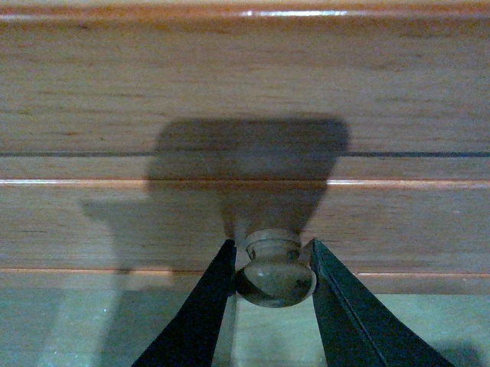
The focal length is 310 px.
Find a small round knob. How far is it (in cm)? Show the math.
Pixel: (275, 276)
Endpoints: (276, 228), (276, 307)
Span in the image = 307 − 228 = 79 px
Actual span ≈ 2.2 cm
Distance = focal length × actual span ÷ span in the image = 310 × 2.2 ÷ 79 = 8.6 cm
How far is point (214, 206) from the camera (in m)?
0.081
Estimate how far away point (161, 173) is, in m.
0.071
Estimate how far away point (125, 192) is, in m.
0.076
